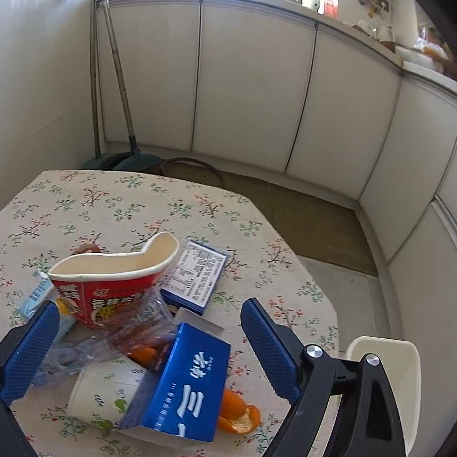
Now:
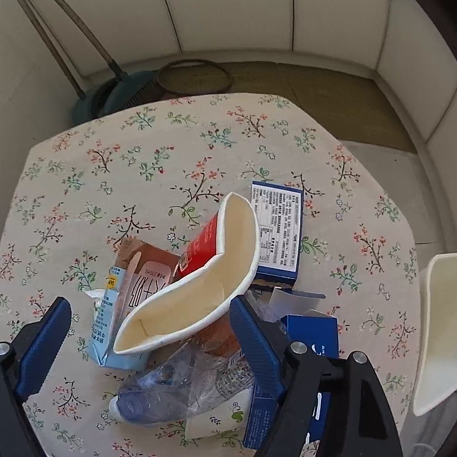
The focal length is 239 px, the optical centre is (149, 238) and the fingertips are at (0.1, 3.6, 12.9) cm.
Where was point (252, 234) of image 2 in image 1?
[168, 253]
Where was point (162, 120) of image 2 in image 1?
[145, 186]
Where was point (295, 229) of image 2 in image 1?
[212, 278]
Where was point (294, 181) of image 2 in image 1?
[227, 252]
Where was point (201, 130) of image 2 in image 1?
[169, 201]
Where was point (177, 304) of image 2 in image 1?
[99, 264]
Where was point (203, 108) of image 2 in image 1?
[178, 188]
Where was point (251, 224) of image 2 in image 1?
[172, 248]
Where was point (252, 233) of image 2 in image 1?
[169, 253]
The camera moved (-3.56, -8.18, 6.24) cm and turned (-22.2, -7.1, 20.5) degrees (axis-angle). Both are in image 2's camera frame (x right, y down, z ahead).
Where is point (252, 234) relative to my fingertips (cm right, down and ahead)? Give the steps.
Same point in image 1: (168, 253)
Lens distortion: small
With the camera's turn undone = (168, 253) rotated by (22.2, 7.1, -20.5) degrees = (187, 145)
Disparity in y = 145 - 234 = -89 px
Pixels from centre = 145 - 238 = -93 px
Depth = (focal length * move down - pixels from centre * move ahead) / disparity = (239 * (-8.18) - (-93) * 6.24) / (-89) = (-1955.02 - (-580.32)) / (-89) = -1374.7 / (-89) = 15.4 cm
Right of the camera ≈ 7.1 cm
Down from the camera ≈ -0.3 cm
Offset = (right, down, depth) - fingertips = (7.1, -0.3, 15.4) - (0.1, 3.6, 12.9) = (7.0, -3.9, 2.5) cm
Would the fingertips close on that exact spot? no
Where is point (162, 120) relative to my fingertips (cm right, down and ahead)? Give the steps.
Same point in image 1: (145, 186)
Lens distortion: too large to triangulate
Depth ≈ 29.0 cm
Right of the camera ≈ 1.7 cm
Down from the camera ≈ -15.7 cm
Offset = (right, down, depth) - fingertips = (1.7, -15.7, 29.0) - (0.1, 3.6, 12.9) = (1.6, -19.3, 16.1) cm
Would the fingertips close on that exact spot? no
